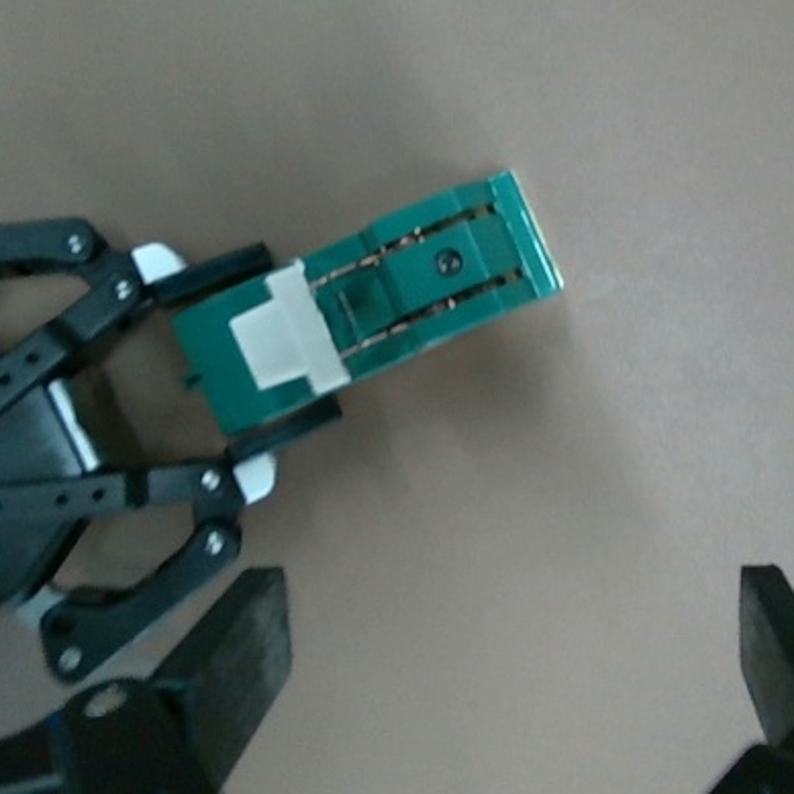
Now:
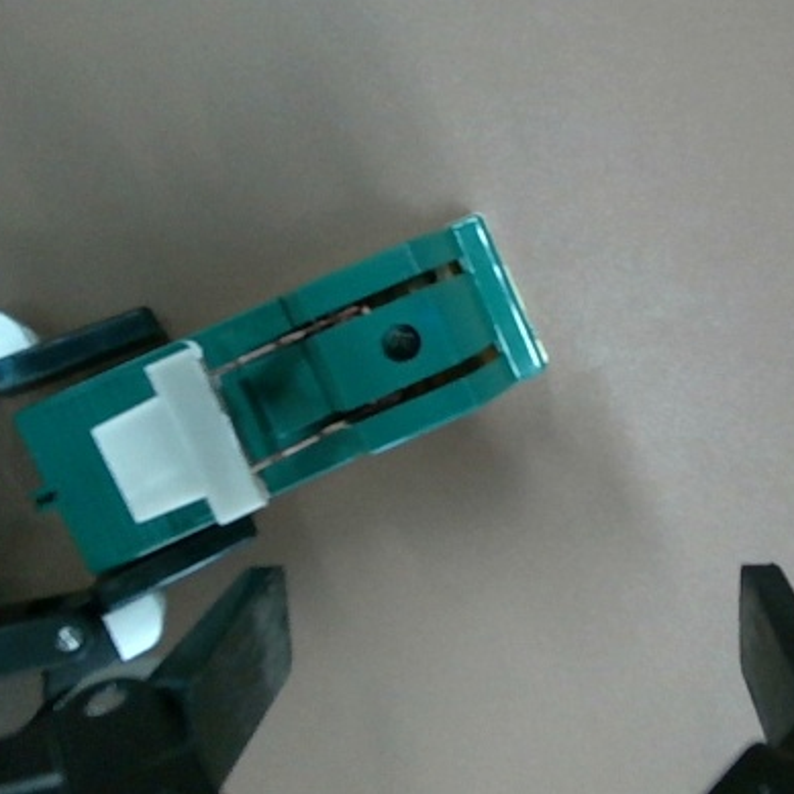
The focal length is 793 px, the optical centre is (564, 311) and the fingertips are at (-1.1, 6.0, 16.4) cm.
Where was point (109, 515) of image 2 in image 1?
[239, 386]
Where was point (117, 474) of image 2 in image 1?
[246, 354]
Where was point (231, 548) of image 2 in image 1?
[323, 425]
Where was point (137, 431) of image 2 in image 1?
[261, 324]
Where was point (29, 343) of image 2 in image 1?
[181, 267]
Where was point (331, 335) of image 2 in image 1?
[397, 258]
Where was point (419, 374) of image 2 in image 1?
[460, 286]
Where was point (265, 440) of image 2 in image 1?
[349, 337]
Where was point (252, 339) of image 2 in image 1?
[339, 261]
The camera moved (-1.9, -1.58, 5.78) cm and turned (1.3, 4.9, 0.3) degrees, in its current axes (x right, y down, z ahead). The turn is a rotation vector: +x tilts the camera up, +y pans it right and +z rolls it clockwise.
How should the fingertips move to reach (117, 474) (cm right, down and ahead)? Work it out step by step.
Match in image 1: (246, 354)
Lens distortion: small
Corrected for the turn = (246, 354) rotated by (-1.3, -4.9, -0.3) degrees = (164, 376)
Parallax in y = 376 - 474 = -98 px
Pixels from centre = 376 - 311 = 65 px
Depth = (focal length * move down - pixels from centre * move ahead) / parallax = (793 * (-1.58) - 65 * 5.78) / (-98) = (-1252.94 - 375.7) / (-98) = -1628.64 / (-98) = 16.6 cm
Right of the camera ≈ -9.5 cm
Down from the camera ≈ 3.5 cm
Offset = (right, down, depth) - fingertips = (-9.5, 3.5, 16.6) - (-1.1, 6.0, 16.4) = (-8.4, -2.5, 0.2) cm
Between the fingers? no
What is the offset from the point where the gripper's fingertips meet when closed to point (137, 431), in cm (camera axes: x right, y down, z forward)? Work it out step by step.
Match in image 1: (261, 324)
Lens distortion: small
Corrected for the turn = (261, 324) rotated by (-1.3, -4.9, -0.3) degrees = (180, 345)
Parallax in y = 345 - 431 = -86 px
Pixels from centre = 345 - 311 = 34 px
Depth = (focal length * move down - pixels from centre * move ahead) / parallax = (793 * (-1.58) - 34 * 5.78) / (-86) = (-1252.94 - 196.52) / (-86) = -1449.46 / (-86) = 16.9 cm
Right of the camera = (x - centre x) * depth / focal length = (137 - 564) * 16.9 / 793 = -9.1 cm
Down from the camera = (y - centre y) * depth / focal length = (431 - 311) * 16.9 / 793 = 2.6 cm
Offset = (right, down, depth) - fingertips = (-9.1, 2.6, 16.9) - (-1.1, 6.0, 16.4) = (-8.0, -3.4, 0.5) cm
Between the fingers? no
